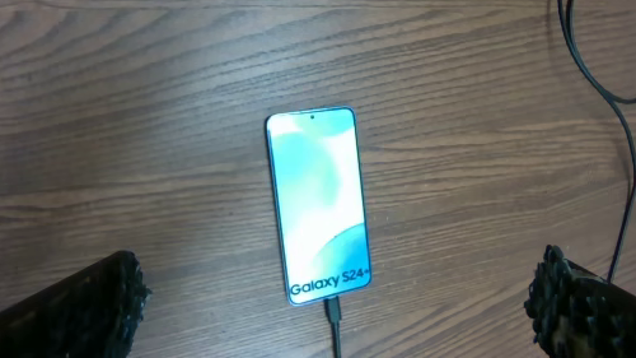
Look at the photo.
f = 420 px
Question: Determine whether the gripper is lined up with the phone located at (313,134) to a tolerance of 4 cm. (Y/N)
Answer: N

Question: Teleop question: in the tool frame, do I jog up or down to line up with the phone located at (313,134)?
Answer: down

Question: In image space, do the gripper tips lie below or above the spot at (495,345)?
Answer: above

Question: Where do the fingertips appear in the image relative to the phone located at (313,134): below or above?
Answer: below

